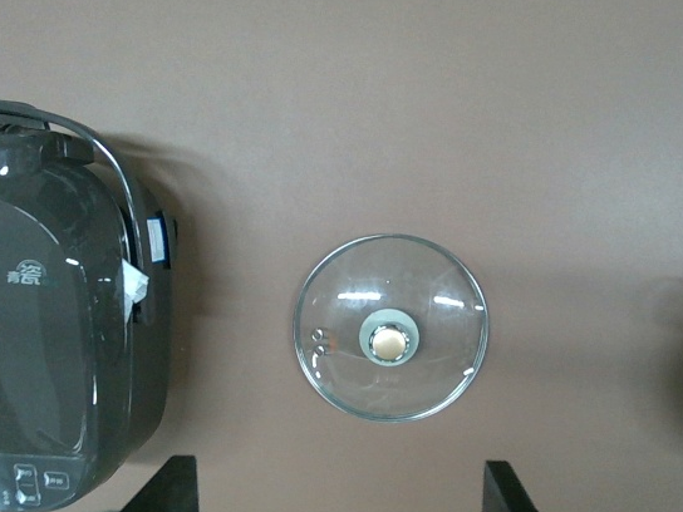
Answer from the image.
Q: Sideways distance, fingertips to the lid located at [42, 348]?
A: left: 28.1 centimeters
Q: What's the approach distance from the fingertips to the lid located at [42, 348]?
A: approx. 26.1 centimeters
